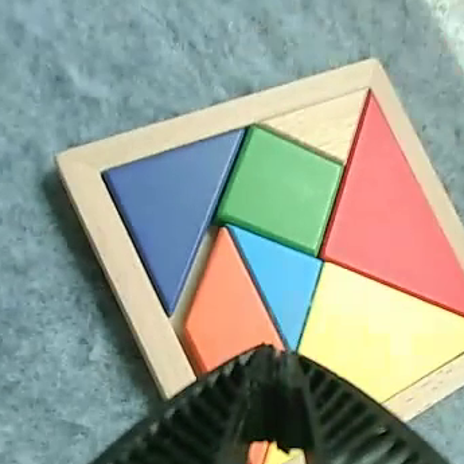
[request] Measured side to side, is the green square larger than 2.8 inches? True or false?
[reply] False.
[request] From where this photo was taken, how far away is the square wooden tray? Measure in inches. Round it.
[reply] 7 inches.
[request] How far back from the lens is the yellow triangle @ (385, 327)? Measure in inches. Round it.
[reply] 8 inches.
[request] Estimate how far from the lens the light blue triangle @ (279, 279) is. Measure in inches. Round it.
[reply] 8 inches.
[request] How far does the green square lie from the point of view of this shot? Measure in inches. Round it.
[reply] 8 inches.
